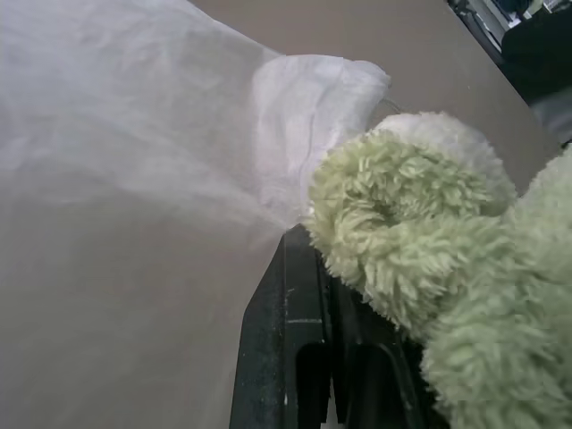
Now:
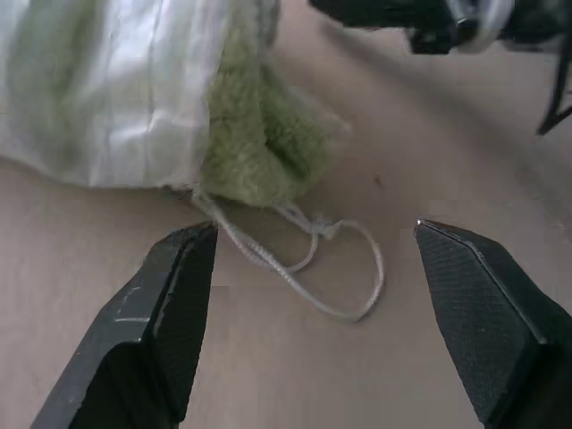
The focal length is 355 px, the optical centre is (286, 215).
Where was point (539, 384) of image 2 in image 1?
on the gripper
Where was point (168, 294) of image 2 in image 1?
on the gripper
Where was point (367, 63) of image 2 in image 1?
hidden
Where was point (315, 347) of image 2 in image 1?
out of view
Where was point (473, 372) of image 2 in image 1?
on the gripper
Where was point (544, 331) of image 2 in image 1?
on the gripper
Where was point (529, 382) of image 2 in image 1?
on the gripper
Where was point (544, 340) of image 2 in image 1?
on the gripper
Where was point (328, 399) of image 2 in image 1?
out of view
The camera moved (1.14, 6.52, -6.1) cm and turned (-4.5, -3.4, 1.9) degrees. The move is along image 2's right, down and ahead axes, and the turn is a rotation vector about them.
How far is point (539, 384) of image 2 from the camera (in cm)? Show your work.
Match in image 1: it moves with the camera, so can't triangulate
Depth by eye ≈ 5.8 cm
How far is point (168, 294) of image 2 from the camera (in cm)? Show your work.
Match in image 1: it moves with the camera, so can't triangulate
Depth by eye ≈ 6.5 cm
